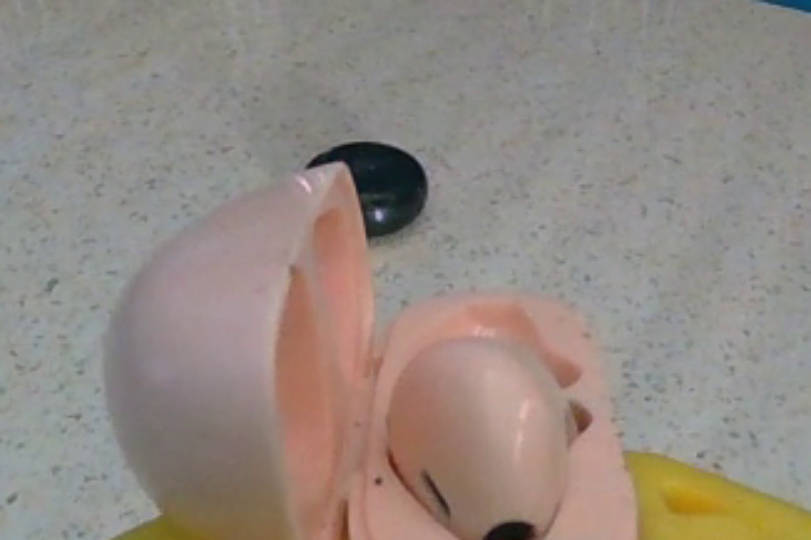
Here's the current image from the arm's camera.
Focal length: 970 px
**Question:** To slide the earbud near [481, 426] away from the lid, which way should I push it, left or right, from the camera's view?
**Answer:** right

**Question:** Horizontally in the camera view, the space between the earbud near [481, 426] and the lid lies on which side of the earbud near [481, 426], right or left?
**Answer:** left

